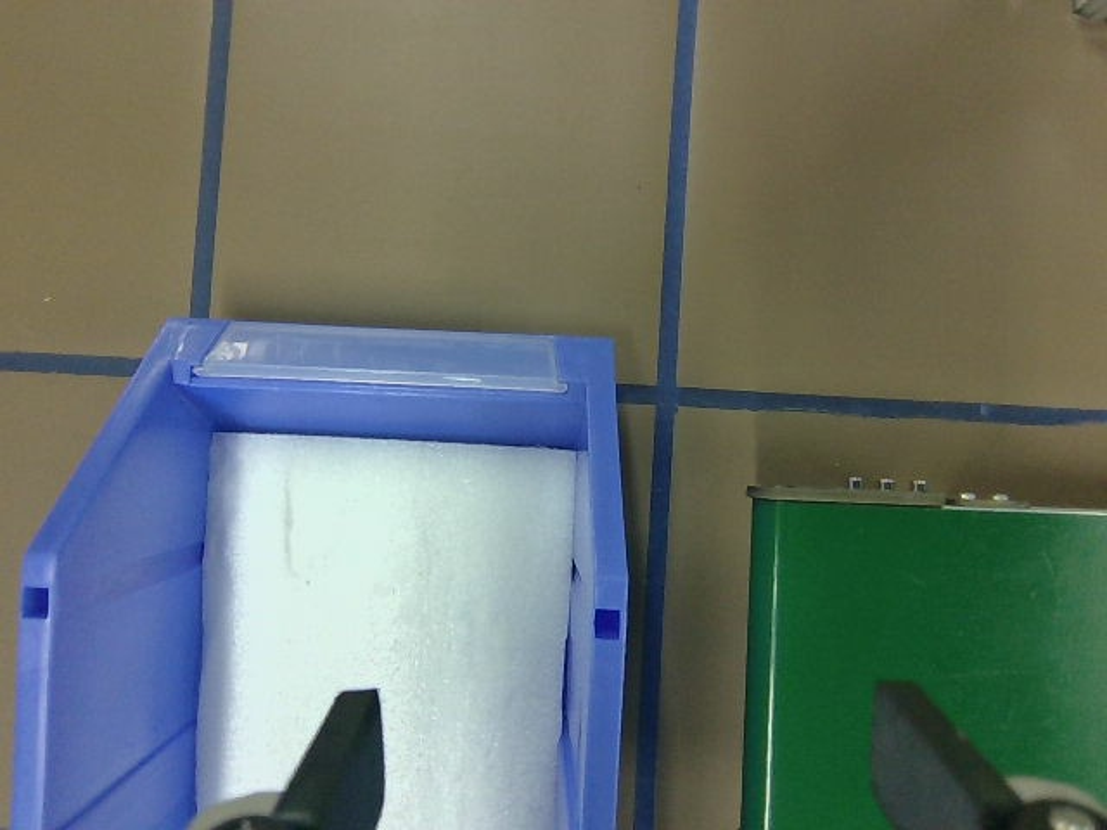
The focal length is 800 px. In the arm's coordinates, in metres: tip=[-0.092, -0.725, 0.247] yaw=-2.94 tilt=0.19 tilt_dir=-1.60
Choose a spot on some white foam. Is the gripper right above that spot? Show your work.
White foam: pixel (398, 569)
Where the gripper would land: (582, 607)
Gap right in the picture ~ -0.081 m
Gap up in the picture ~ 0.004 m
Picture right, in the arm's axes = (cos(yaw), sin(yaw)) = (cos(-2.94), sin(-2.94)) = (-0.980, -0.200)
Picture up, in the arm's axes = (-sin(yaw), cos(yaw)) = (0.200, -0.980)
Move = gap right * picture right + gap up * picture up = -0.081 * (-0.980, -0.200) + 0.004 * (0.200, -0.980) = (0.080, 0.012) m
New position = tip + move = (-0.092, -0.725) + (0.080, 0.012) = (-0.012, -0.713) m
Distance to move = sqrt(0.080**2 + 0.012**2) = 0.081 m
Lined up (within 0.02 m)? 0.081 >= 0.02, so no
